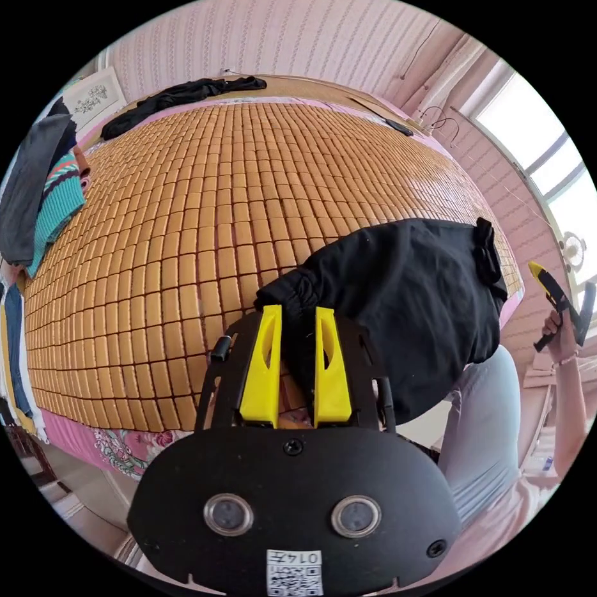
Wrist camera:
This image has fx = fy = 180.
The camera's distance to the surface at (279, 240) comes out to 24.8cm.
Measured from the camera, the surface at (416, 206) is 36.0cm away.
The 3D distance between the surface at (384, 170) and the surface at (335, 421) comes to 55.7cm.
The camera's distance to the surface at (168, 355) comes out to 17.2cm.
The camera's distance to the surface at (335, 421) comes out to 5.8cm.
The surface at (384, 170) appears at a camera distance of 38.5cm.
The surface at (225, 233) lies at a distance from the surface at (376, 436) of about 26.7cm.
Between the surface at (279, 240) and the surface at (168, 355), the distance is 20.9cm.
